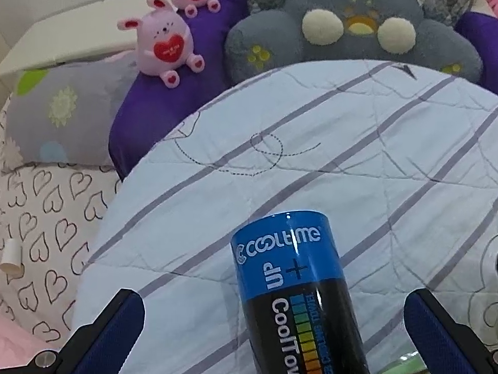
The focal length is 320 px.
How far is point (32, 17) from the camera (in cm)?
98.8
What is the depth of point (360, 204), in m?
0.241
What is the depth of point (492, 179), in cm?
24.2
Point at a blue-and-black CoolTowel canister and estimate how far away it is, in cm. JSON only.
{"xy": [303, 329], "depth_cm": 14.7}
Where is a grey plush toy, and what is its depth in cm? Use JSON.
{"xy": [342, 6], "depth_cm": 61.0}
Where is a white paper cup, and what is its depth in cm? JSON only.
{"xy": [10, 265], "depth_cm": 64.6}
